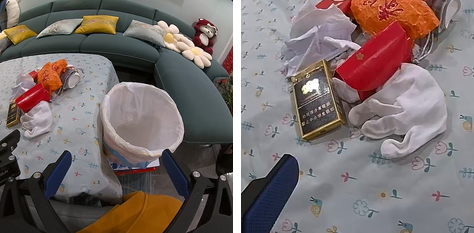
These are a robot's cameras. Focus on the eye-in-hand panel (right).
The red folded card box at (377, 64) width? (in cm) Just the number.
4.7
Which of the two, the orange crumpled bag at (396, 1) or the red folded card box at (377, 64), is further from the camera?
orange crumpled bag
The orange crumpled bag at (396, 1) to the red folded card box at (377, 64), how far? (in cm) Just the number.
9.9
